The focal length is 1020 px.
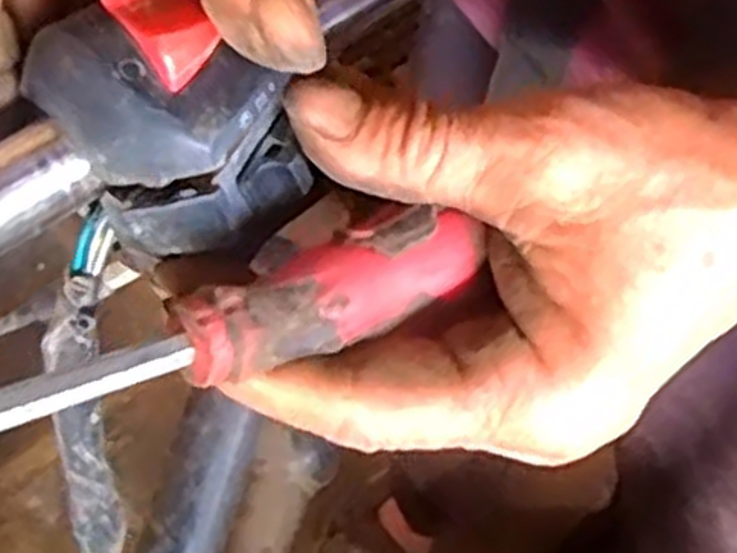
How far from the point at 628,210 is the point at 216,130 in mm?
88

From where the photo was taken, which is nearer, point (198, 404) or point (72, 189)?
point (72, 189)

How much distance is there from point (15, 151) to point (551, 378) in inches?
4.87

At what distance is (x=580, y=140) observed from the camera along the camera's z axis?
0.215m

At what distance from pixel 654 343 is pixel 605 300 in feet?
0.049

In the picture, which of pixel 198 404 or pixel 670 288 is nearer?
pixel 670 288

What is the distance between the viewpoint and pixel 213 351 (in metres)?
0.197

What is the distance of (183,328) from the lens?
0.657 ft

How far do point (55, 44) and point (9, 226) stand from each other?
0.040m

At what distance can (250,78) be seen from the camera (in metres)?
0.218

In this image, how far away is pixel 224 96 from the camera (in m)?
0.215

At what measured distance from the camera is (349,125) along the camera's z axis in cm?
22.4

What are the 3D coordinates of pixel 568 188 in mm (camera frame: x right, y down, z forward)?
(42, -19, 216)

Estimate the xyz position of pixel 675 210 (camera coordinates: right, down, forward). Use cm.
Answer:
(6.5, -1.5, 21.7)

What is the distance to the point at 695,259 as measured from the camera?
0.720 ft

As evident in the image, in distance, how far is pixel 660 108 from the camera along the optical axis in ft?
0.732

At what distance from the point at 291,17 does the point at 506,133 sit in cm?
5.2

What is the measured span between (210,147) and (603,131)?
0.083 meters

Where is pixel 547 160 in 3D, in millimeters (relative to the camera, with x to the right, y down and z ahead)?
(38, -25, 215)

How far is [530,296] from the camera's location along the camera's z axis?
0.722 feet
